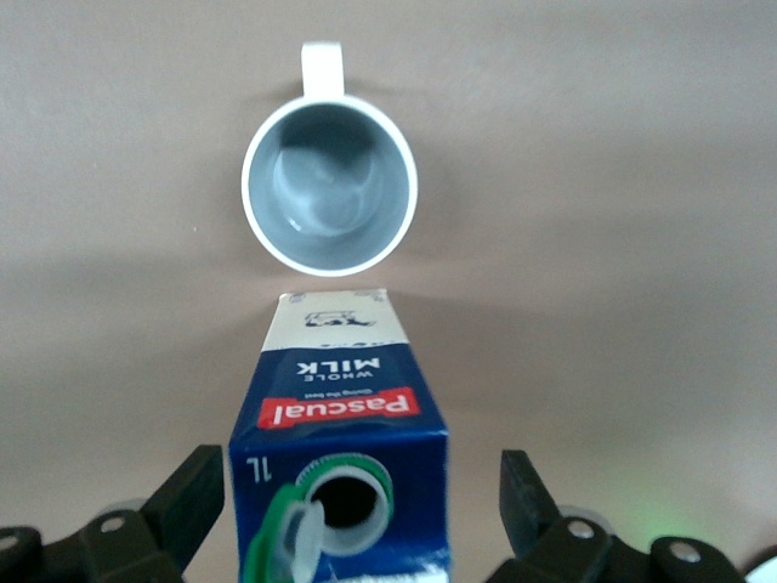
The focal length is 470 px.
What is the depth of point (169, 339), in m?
0.326
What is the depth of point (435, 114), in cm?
30.8
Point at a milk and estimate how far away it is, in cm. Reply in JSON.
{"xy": [345, 408], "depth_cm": 15.0}
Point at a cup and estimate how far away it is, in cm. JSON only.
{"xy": [330, 185], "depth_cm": 31.1}
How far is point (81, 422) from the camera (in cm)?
33.4
